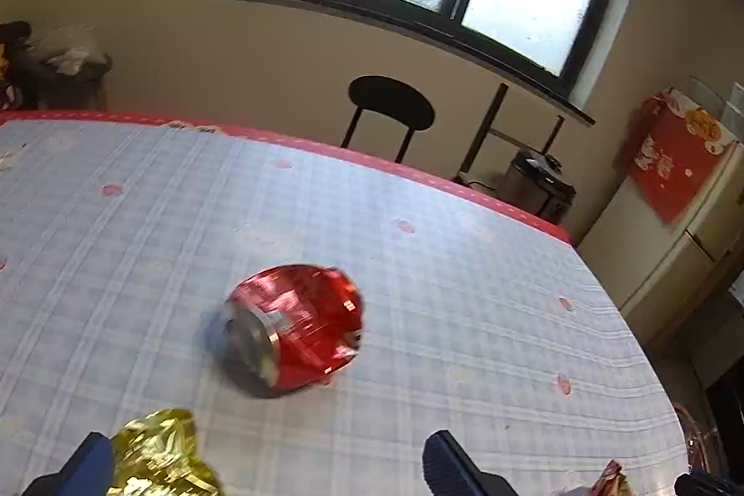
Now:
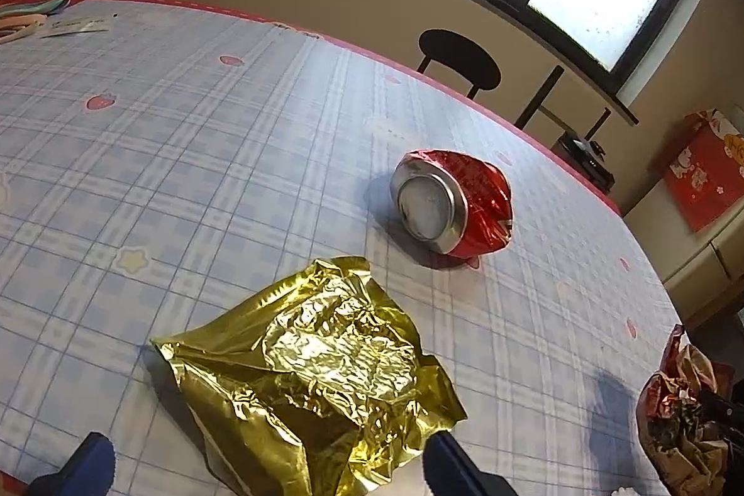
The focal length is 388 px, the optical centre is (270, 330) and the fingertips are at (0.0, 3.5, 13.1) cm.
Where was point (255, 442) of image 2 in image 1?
out of view
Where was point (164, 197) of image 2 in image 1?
[32, 367]
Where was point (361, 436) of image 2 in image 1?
out of view
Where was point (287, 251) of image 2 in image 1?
[120, 408]
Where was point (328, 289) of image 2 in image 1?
[136, 450]
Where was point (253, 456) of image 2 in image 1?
out of view
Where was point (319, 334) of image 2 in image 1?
[122, 491]
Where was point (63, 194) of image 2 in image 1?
out of view
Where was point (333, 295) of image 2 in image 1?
[138, 456]
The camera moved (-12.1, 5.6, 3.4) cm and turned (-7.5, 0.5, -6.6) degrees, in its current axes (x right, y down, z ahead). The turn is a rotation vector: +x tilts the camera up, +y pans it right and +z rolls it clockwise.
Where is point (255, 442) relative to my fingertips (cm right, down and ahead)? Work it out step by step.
Same point in image 1: out of view, so can't triangulate
Estimated depth ~ 14.7 cm
Right of the camera ~ -0.6 cm
Down from the camera ~ 4.4 cm
Offset = (right, down, depth) - fingertips = (-0.6, 4.4, 14.7) - (0.0, 3.5, 13.1) = (-0.6, 0.9, 1.6) cm
If I closed now, would that point be between the fingertips? maybe
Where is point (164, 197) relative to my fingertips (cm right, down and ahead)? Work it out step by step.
Same point in image 1: (32, 367)
Lens distortion: too large to triangulate
Estimated depth ~ 22.3 cm
Right of the camera ~ -6.5 cm
Down from the camera ~ -8.2 cm
Offset = (right, down, depth) - fingertips = (-6.5, -8.2, 22.3) - (0.0, 3.5, 13.1) = (-6.5, -11.7, 9.2) cm
If I closed now, would that point be between the fingertips? no
